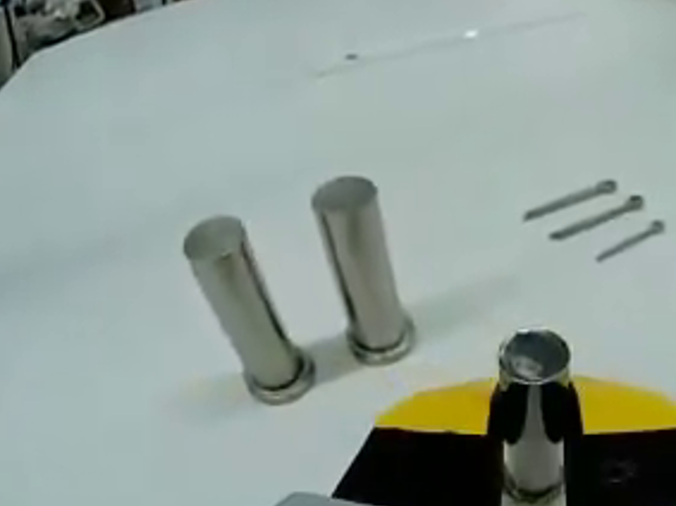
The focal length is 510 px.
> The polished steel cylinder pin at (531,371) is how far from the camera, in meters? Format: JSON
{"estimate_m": 0.096}
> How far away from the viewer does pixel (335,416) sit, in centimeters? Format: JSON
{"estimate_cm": 16.6}
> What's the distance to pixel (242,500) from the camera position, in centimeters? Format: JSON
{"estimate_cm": 14.9}
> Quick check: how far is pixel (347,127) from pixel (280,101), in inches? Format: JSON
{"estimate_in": 3.2}
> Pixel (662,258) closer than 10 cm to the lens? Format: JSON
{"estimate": false}
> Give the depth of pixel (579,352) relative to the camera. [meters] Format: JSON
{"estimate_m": 0.160}
